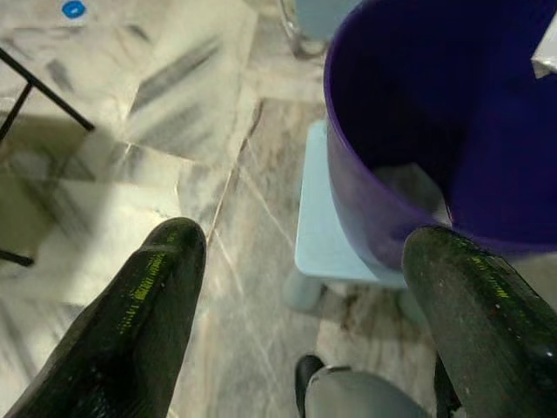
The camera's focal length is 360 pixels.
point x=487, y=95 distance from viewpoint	16.7 inches
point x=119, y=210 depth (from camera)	35.1 inches
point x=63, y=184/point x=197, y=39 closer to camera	point x=63, y=184
